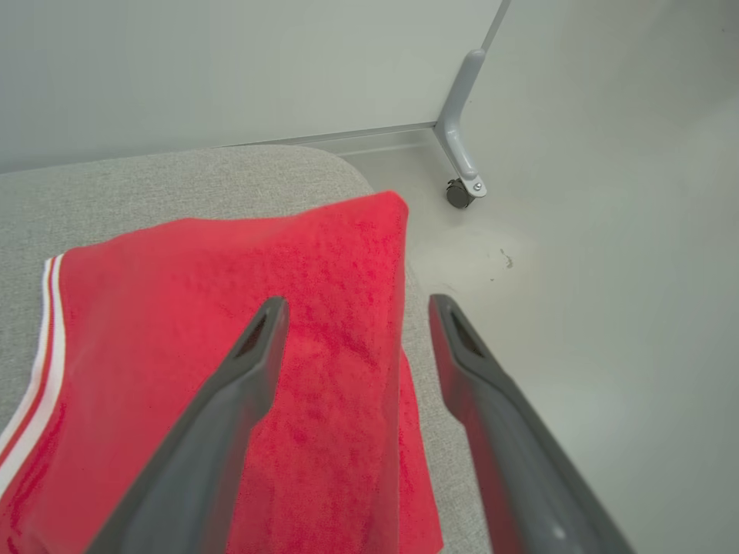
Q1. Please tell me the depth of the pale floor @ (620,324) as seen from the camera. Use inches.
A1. 26.9 inches

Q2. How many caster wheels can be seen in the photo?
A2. Just one

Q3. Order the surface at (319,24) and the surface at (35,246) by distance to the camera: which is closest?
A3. the surface at (35,246)

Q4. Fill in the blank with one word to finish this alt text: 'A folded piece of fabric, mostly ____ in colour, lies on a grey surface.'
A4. Red

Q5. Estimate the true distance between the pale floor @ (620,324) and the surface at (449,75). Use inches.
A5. 21.3 inches

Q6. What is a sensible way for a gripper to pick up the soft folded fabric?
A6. Pinch a fold and lift gently

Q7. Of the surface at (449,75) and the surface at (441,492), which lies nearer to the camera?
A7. the surface at (441,492)

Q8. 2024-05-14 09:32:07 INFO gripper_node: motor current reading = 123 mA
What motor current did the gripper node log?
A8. 123 mA

